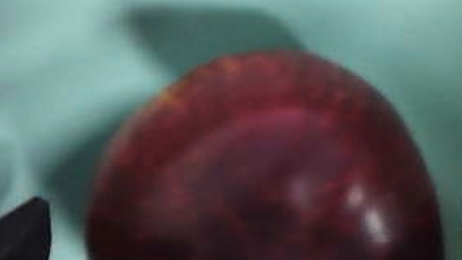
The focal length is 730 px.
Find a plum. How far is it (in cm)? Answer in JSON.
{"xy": [265, 241], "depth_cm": 10.5}
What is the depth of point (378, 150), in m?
0.113
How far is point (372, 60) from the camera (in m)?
0.153
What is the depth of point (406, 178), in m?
0.115
